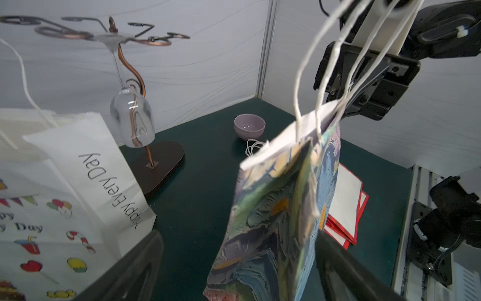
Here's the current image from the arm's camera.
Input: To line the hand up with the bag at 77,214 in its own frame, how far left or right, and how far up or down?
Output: Left 178 millimeters, down 61 millimeters
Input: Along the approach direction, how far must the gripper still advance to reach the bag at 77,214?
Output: 72 millimeters
